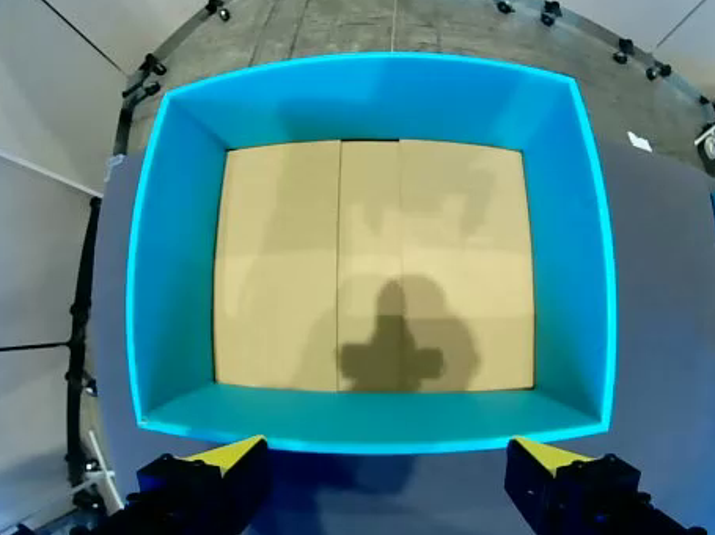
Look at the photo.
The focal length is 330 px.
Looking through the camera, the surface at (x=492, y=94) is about 261 millimetres away.
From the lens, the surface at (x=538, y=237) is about 317 millimetres away.
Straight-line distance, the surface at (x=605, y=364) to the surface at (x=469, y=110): 260 millimetres.
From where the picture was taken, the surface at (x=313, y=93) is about 282 millimetres away.
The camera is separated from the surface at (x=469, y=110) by 292 millimetres.
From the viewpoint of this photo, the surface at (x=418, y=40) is 1304 millimetres away.
